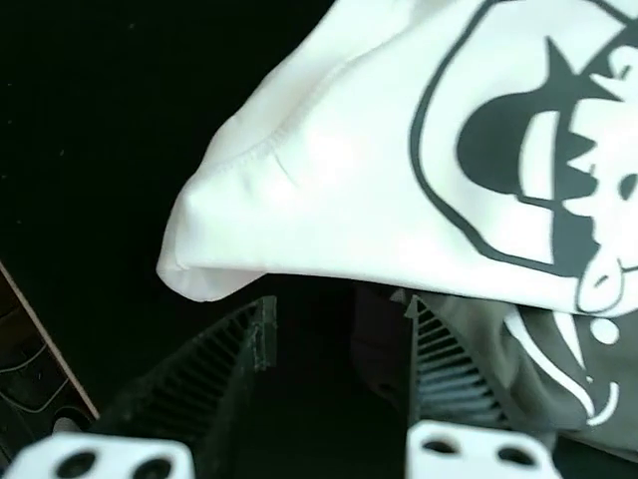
- Please tell me the depth of the point at (145, 262) as seen from the camera. In millimeters, please.
- 219 millimetres
- What distance separates the point at (103, 364) from the camera, in millimeters?
- 227 millimetres
- The point at (172, 20) is how far from the camera, in millimeters?
- 209 millimetres
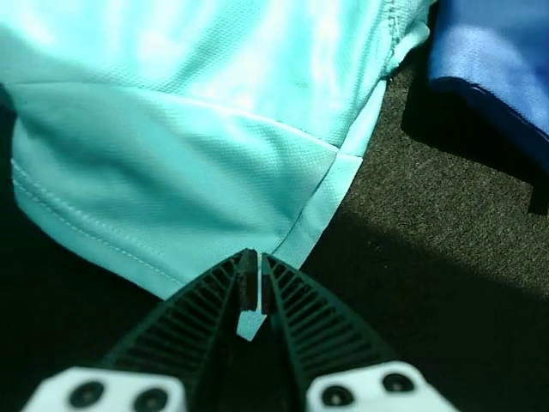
- Please tell me the depth of the point at (441, 349) as seen from the camera. In millimeters, please.
- 220 millimetres
- What distance separates the point at (345, 300) from the camera, in millimeters?
- 208 millimetres
- The point at (199, 298) is how far from the camera, in millimeters?
- 107 millimetres
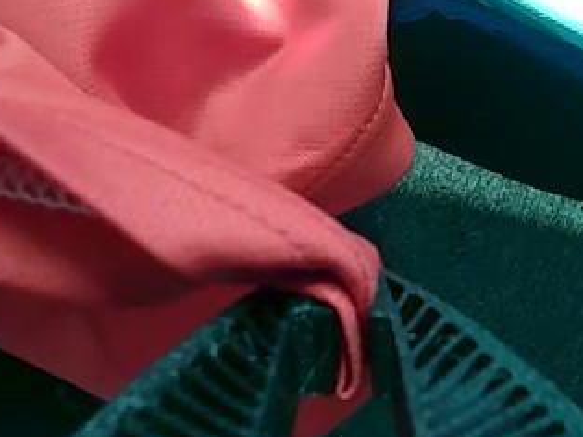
- Please tell me the depth of the point at (204, 269) as seen from the camera. In millimeters, please.
- 124 millimetres
- What distance separates the point at (67, 169) from the camera, in millimeters?
- 129 millimetres
- The point at (217, 65) is how far from the camera, in millimeters?
- 162 millimetres
